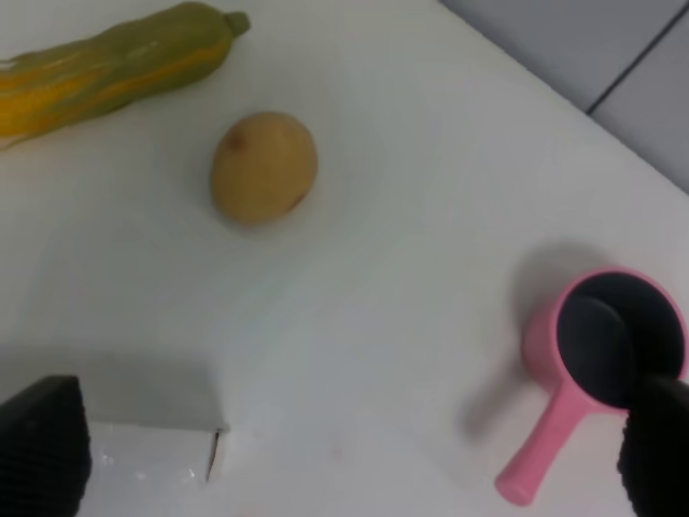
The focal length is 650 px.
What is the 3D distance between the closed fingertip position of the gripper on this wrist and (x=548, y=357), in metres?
0.30

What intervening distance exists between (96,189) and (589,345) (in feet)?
1.12

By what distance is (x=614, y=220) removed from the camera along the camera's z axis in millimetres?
478

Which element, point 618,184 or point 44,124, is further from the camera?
point 618,184

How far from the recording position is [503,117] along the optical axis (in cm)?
49.2

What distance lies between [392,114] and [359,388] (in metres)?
0.20

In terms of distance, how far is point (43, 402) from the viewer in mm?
103

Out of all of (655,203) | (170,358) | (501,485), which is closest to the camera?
(501,485)

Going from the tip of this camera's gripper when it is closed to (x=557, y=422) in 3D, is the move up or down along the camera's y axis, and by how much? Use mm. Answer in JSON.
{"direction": "down", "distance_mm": 60}

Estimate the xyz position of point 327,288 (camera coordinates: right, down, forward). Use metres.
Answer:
(-0.013, 0.019, 0.439)

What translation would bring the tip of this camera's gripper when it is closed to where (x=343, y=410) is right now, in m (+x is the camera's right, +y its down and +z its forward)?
(-0.004, 0.066, 0.297)

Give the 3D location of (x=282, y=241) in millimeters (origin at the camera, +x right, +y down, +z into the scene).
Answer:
(-44, -12, 444)

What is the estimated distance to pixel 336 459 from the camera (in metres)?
0.41

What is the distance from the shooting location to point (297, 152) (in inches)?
15.98

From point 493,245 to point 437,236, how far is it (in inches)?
1.58

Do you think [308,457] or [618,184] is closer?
[308,457]

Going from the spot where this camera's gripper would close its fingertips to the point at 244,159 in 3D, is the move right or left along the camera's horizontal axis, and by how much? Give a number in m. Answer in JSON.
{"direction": "left", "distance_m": 0.064}

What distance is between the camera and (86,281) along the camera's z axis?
42.1 centimetres

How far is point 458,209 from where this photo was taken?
1.530ft

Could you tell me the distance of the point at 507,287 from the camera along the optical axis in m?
0.45

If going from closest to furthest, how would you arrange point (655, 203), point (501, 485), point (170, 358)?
point (501, 485) → point (170, 358) → point (655, 203)

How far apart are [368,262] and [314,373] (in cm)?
8.4

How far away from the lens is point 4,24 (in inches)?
18.20

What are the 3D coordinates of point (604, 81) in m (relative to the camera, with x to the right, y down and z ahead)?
(0.186, -0.128, 0.477)

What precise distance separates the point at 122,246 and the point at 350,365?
16.8 centimetres

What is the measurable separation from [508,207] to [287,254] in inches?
6.39

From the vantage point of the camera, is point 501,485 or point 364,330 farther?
point 364,330
